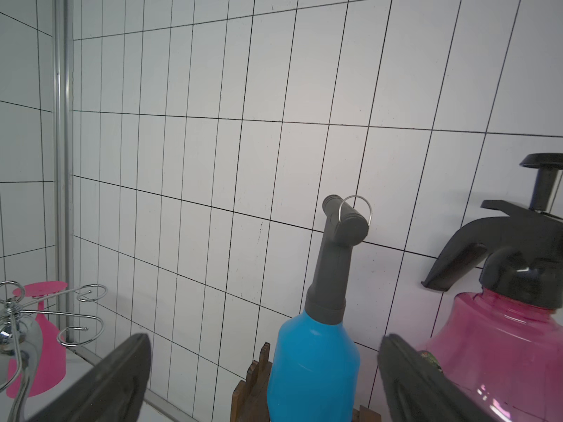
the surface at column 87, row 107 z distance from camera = 573 millimeters
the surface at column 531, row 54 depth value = 289 millimeters
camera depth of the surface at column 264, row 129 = 412 millimeters
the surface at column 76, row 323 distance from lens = 689 millimeters
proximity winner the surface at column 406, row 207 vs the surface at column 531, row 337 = the surface at column 531, row 337
